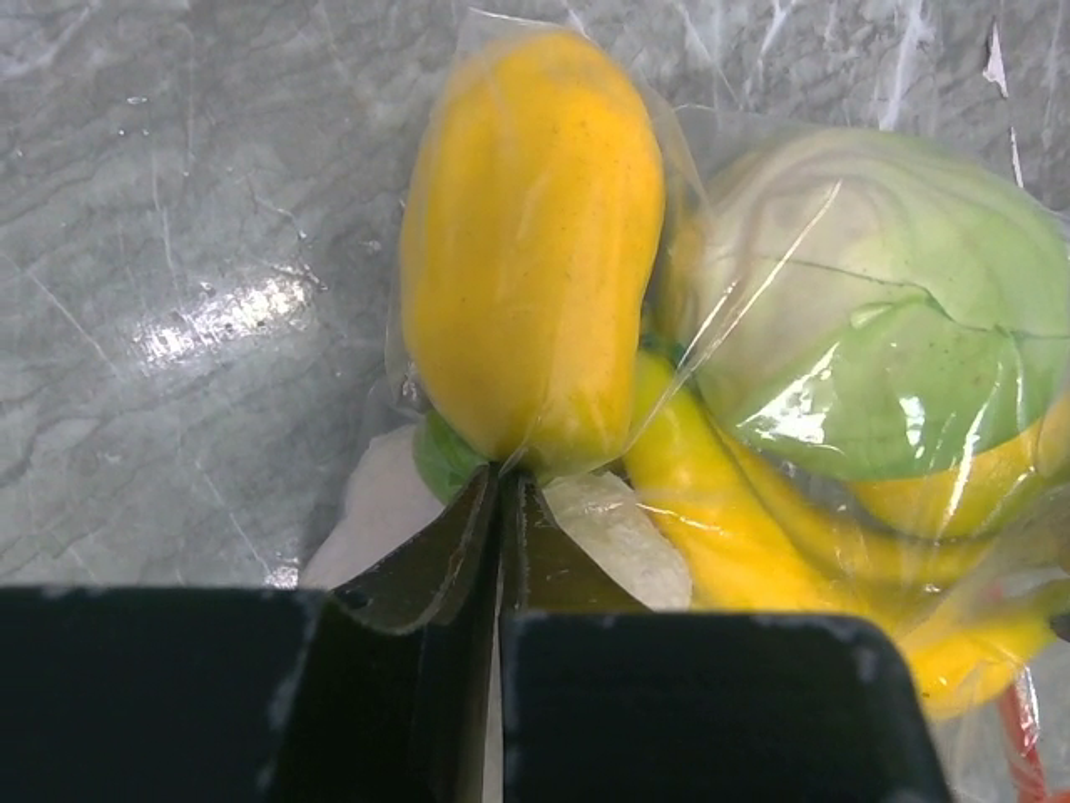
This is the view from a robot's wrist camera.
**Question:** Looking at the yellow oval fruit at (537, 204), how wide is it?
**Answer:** 0.062 m

